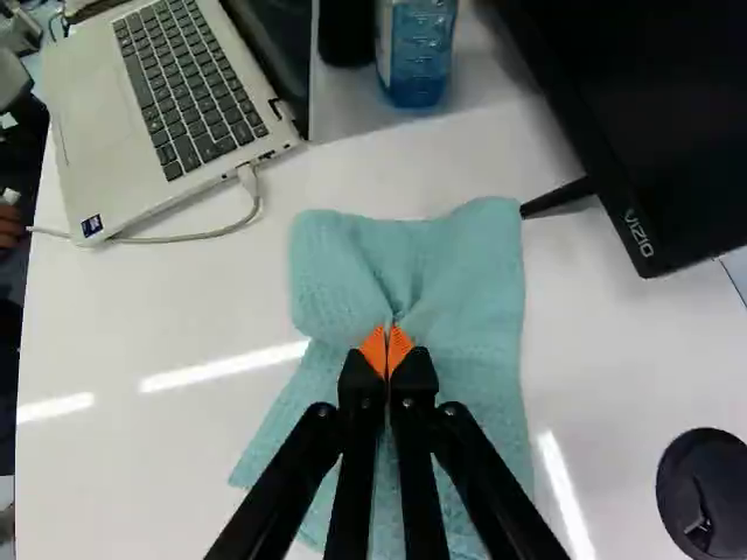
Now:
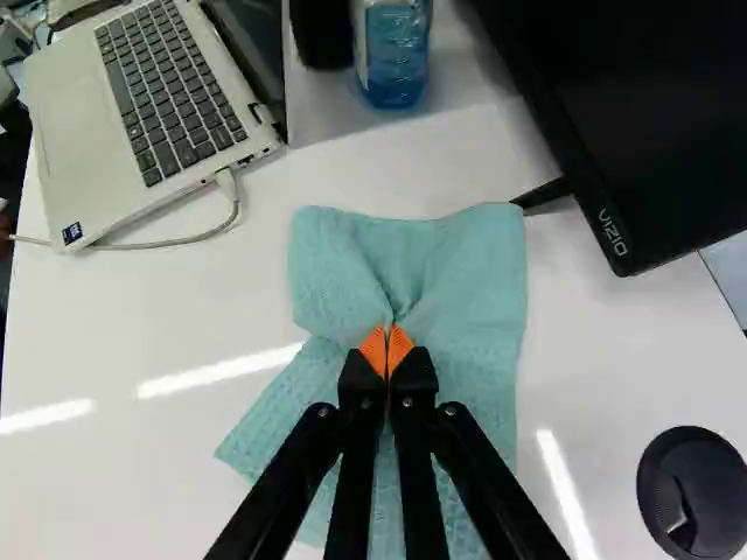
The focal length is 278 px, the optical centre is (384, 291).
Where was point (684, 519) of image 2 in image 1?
[702, 520]
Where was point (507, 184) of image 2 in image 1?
[525, 185]
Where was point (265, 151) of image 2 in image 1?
[286, 147]
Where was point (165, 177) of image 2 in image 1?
[185, 172]
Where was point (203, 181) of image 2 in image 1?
[224, 176]
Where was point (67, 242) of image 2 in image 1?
[86, 234]
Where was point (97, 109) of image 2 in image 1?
[116, 102]
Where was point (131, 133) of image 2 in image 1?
[151, 127]
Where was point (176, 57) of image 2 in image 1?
[196, 52]
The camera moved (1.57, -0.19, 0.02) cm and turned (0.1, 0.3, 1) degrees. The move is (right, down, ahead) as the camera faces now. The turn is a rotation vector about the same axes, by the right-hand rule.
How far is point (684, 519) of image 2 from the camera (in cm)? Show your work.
Same point in image 1: (702, 520)
Lens distortion: too large to triangulate
Estimated depth: about 17.5 cm
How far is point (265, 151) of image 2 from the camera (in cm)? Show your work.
Same point in image 1: (286, 147)
Lens distortion: small
Corrected for the turn = (286, 147) rotated by (-0.1, -0.3, -1) degrees = (282, 149)
Disparity in x = 282 - 265 = 17 px
Pixels from centre = 282 - 384 = -102 px
Depth = (focal length * move right - pixels from centre * move ahead) / disparity = (278 * 1.57 - (-102) * 0.02) / 17 = (436.46 - (-2.04)) / 17 = 438.5 / 17 = 25.8 cm
